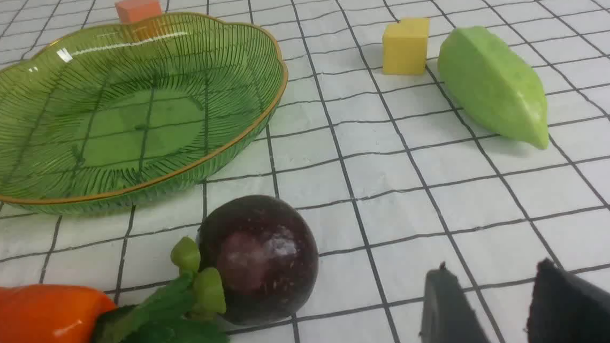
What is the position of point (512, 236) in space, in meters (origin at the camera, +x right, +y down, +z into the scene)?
(0.118, 0.037, 0.275)

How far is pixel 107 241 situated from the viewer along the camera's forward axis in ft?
1.00

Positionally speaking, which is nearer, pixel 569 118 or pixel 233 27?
pixel 569 118

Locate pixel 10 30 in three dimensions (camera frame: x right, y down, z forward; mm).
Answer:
(-344, -164, 575)

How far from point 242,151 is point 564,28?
311 millimetres

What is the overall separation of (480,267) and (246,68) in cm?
26.1

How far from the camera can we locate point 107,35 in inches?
17.51

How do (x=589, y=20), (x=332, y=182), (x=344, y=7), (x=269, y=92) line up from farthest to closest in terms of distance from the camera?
1. (x=344, y=7)
2. (x=589, y=20)
3. (x=269, y=92)
4. (x=332, y=182)

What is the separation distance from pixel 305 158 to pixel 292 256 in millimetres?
131

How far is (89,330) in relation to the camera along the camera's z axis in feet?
0.69

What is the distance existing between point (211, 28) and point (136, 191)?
0.21 metres

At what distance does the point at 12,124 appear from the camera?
15.54 inches

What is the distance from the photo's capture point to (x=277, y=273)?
8.65 inches

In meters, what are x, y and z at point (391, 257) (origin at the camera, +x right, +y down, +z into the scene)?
(0.049, 0.049, 0.273)

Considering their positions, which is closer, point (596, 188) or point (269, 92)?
point (596, 188)

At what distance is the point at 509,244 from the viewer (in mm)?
271

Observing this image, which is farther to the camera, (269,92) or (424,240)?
(269,92)

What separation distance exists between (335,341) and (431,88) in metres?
0.23

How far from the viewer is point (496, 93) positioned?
31.9 cm

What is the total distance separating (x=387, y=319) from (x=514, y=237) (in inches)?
3.57

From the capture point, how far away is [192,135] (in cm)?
38.3

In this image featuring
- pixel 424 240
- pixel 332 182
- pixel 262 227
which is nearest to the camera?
pixel 262 227

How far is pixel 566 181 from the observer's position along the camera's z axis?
0.993 feet
